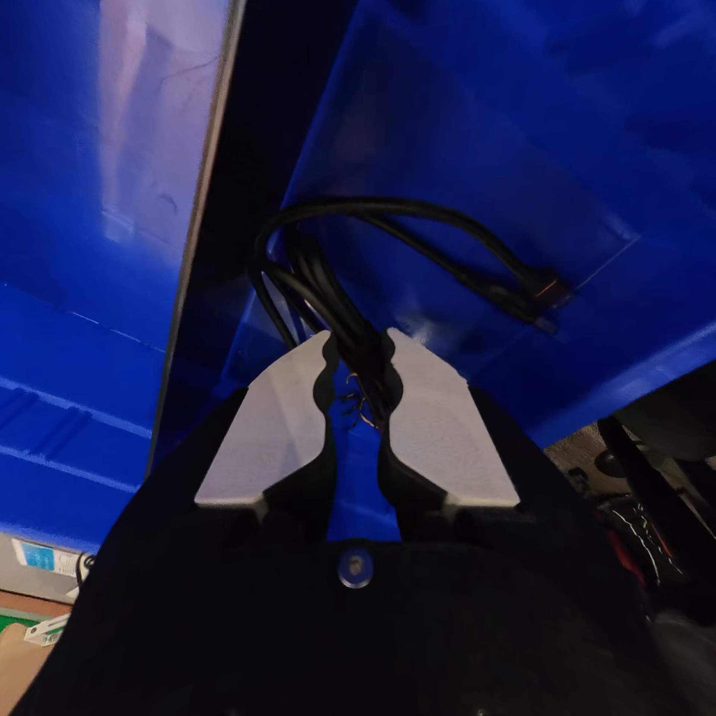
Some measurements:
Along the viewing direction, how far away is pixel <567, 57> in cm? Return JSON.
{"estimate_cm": 5.7}

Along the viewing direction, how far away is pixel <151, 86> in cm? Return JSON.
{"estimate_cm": 10.6}

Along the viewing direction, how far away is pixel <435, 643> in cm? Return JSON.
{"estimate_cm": 4.1}

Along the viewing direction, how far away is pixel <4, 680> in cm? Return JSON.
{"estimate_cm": 61.9}

